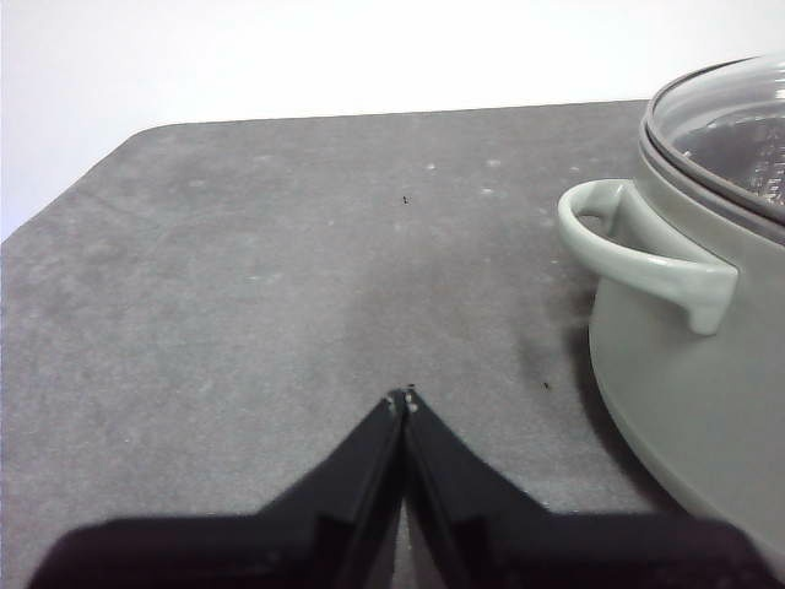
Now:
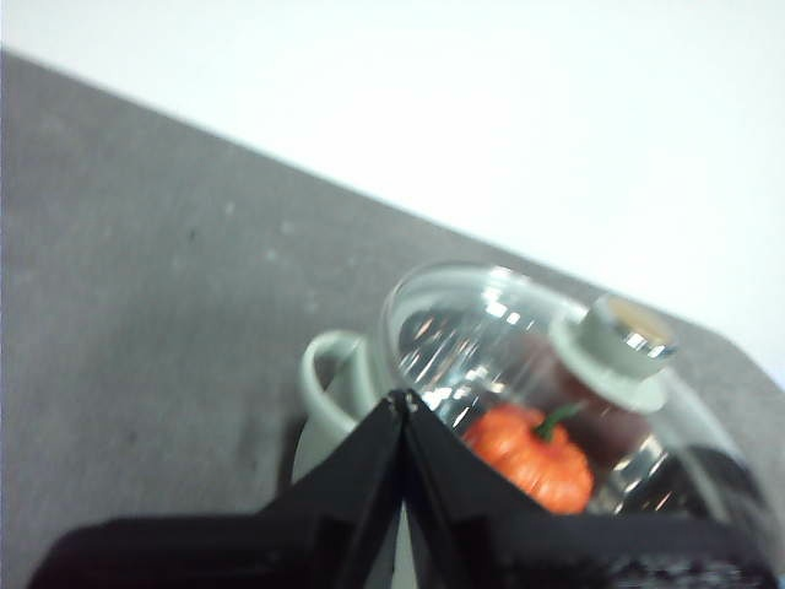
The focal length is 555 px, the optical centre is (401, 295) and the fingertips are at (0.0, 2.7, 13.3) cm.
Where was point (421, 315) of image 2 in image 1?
[704, 135]
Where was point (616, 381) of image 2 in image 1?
out of view
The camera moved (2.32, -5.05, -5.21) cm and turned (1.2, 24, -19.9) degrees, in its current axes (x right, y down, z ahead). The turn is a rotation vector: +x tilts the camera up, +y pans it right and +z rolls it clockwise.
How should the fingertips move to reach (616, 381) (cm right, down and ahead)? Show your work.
Same point in image 1: out of view, so can't triangulate
Depth by eye ≈ 27.2 cm
Right of the camera = (x − centre x) × depth ÷ focal length = (616 − 401) × 27.2 ÷ 555 = 10.5 cm
Down from the camera = (y − centre y) × depth ÷ focal length = (381 − 295) × 27.2 ÷ 555 = 4.2 cm
Offset = (right, down, depth) − fingertips = (10.5, 4.2, 27.2) − (0.0, 2.7, 13.3) = (10.5, 1.5, 13.9) cm
If I closed now, would that point be between the fingertips? no
